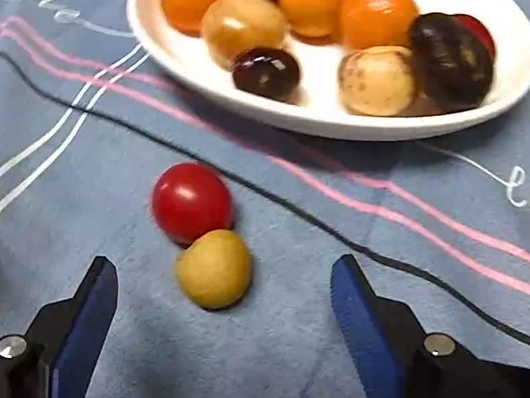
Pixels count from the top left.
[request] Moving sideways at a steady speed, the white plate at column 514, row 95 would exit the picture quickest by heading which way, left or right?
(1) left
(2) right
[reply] 2
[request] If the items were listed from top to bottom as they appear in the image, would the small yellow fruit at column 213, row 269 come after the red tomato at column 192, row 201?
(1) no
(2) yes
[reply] 2
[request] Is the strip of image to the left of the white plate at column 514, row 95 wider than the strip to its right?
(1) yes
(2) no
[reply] 1
